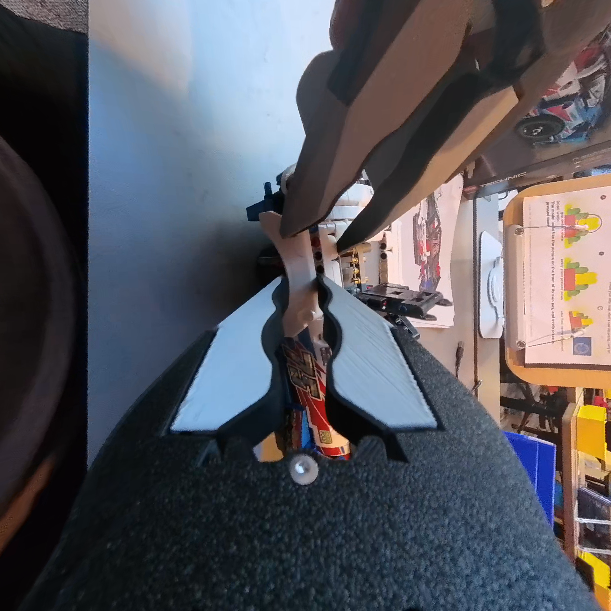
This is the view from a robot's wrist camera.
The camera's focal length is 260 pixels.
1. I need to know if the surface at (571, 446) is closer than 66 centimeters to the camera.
No.
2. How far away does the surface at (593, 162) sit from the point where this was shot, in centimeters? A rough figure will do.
35 centimeters.
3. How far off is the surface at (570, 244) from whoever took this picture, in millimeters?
418 millimeters.
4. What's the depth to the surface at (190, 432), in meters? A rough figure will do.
0.06 meters.
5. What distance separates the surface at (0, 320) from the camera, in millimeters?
106 millimeters.
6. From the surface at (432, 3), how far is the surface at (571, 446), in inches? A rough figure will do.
76 inches.
